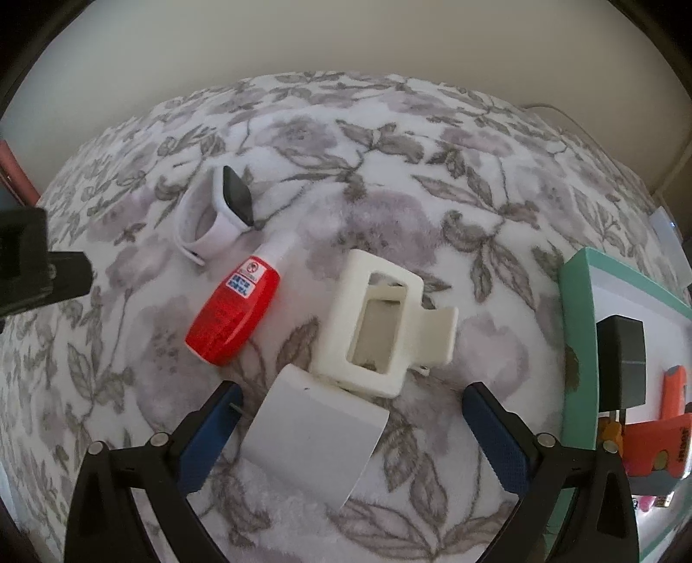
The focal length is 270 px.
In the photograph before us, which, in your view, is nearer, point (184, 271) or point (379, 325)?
point (379, 325)

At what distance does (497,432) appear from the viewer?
2.99 inches

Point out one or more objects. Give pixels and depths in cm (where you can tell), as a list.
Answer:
- floral fleece blanket [432,182]: 16.0 cm
- dark grey block [622,360]

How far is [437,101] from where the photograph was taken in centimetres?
21.3

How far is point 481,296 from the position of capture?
12.8 centimetres

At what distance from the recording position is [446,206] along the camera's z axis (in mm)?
135

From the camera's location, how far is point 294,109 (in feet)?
0.662

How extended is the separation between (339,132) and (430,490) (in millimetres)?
241

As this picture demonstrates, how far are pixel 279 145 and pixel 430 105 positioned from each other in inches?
6.42

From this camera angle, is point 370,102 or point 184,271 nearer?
point 184,271

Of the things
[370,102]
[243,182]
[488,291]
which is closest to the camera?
[488,291]

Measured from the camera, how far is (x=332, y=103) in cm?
20.7

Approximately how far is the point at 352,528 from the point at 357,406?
64 mm

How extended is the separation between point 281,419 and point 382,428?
0.035m

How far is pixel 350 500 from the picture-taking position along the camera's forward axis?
9.3 centimetres

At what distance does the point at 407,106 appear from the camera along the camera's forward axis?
0.205 meters

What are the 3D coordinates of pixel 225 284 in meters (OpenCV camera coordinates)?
(-0.058, -0.010, 0.113)

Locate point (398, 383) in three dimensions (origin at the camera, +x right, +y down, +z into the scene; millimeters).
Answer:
(17, 28, 93)
